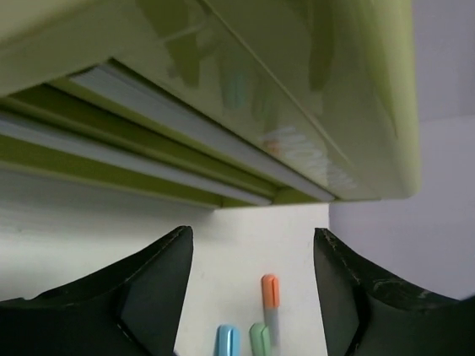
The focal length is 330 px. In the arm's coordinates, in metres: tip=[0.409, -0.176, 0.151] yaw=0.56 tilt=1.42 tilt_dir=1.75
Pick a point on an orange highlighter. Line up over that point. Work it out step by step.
Orange highlighter: pixel (268, 282)
Where the gripper would land: (51, 247)
Gap right in the image ≈ 0.305 m
Gap up in the image ≈ -0.012 m
Image right, in the arm's axes = (cos(yaw), sin(yaw)) = (cos(0.56), sin(0.56)) = (0.847, 0.531)
Image up, in the arm's axes = (-sin(yaw), cos(yaw)) = (-0.531, 0.847)
Move = gap right × image right + gap up × image up = 0.305 × (0.847, 0.531) + (-0.012) × (-0.531, 0.847) = (0.265, 0.152) m
Target = tip + move = (0.409, -0.176) + (0.265, 0.152) = (0.674, -0.024) m
Distance to move = √(0.265² + 0.152²) = 0.305 m
Already lined up (within 0.02 m)? 0.305 ≥ 0.02, so no
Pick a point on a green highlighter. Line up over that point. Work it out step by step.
Green highlighter: pixel (259, 332)
Where the gripper would land: (51, 247)
Gap right in the image ≈ 0.278 m
Gap up in the image ≈ -0.075 m
Image right, in the arm's axes = (cos(yaw), sin(yaw)) = (cos(0.56), sin(0.56)) = (0.847, 0.531)
Image up, in the arm's axes = (-sin(yaw), cos(yaw)) = (-0.531, 0.847)
Move = gap right × image right + gap up × image up = 0.278 × (0.847, 0.531) + (-0.075) × (-0.531, 0.847) = (0.275, 0.084) m
Target = tip + move = (0.409, -0.176) + (0.275, 0.084) = (0.684, -0.092) m
Distance to move = √(0.275² + 0.084²) = 0.288 m
Already lined up (within 0.02 m)? 0.288 ≥ 0.02, so no
